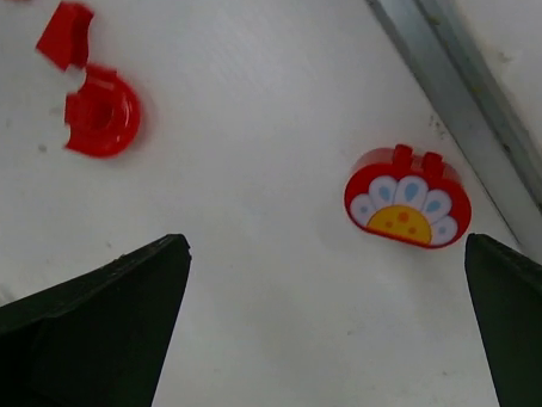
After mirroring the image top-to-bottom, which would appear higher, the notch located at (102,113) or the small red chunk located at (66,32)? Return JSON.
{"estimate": "the notch"}

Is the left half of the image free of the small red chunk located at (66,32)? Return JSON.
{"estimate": "no"}

